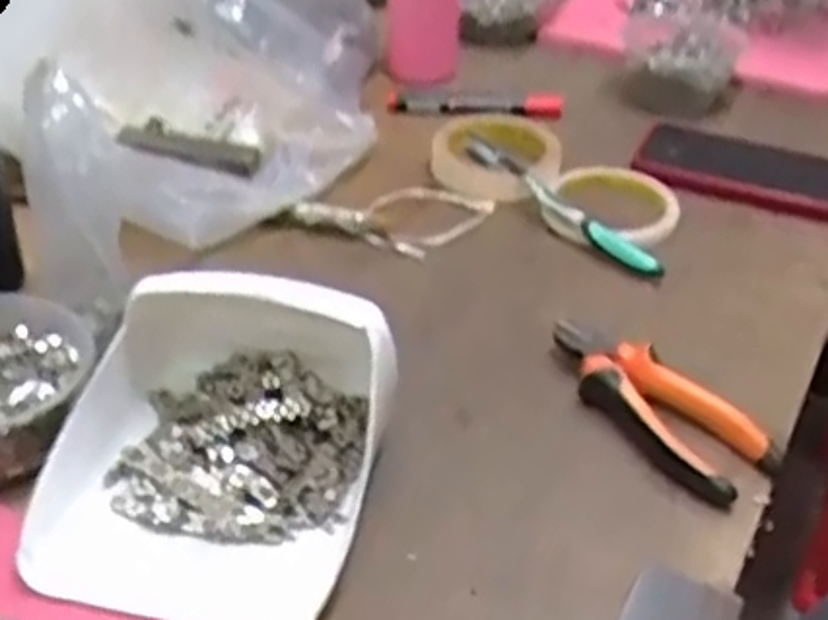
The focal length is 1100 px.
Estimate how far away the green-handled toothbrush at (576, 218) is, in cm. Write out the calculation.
Edges: (468, 141), (661, 276)
Actual span across the view: about 16.7 cm
Span in the image = sqrt((661 - 468)^2 + (276 - 141)^2) = 236 px
Distance = focal length * actual span / span in the image = 1100 * 16.7 / 236 = 77.8 cm
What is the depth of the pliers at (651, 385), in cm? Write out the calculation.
Edges: (558, 321), (774, 475)
Actual span across the view: about 15.0 cm
Span in the image = sqrt((774 - 558)^2 + (475 - 321)^2) = 265 px
Distance = focal length * actual span / span in the image = 1100 * 15.0 / 265 = 62.3 cm
